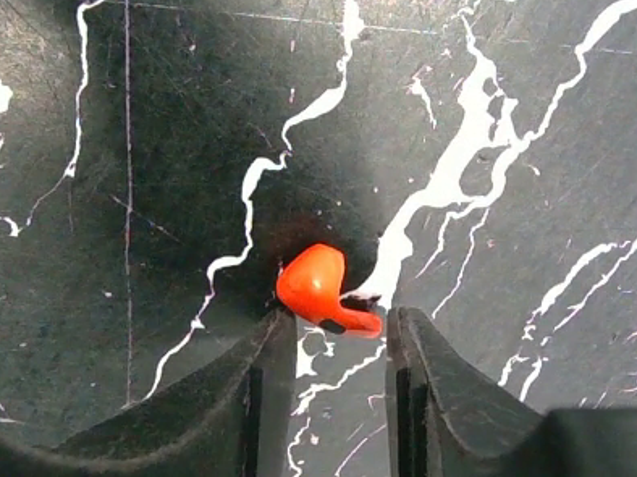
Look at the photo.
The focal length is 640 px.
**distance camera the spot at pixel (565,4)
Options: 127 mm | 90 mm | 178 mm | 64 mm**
127 mm

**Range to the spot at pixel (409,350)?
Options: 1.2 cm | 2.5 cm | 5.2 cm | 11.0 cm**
11.0 cm

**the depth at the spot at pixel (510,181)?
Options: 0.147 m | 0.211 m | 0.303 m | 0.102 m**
0.147 m

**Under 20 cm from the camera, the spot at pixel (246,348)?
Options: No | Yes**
Yes

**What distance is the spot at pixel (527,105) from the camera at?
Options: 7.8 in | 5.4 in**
5.4 in

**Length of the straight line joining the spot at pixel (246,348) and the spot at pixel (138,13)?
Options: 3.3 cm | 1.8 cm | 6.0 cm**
6.0 cm

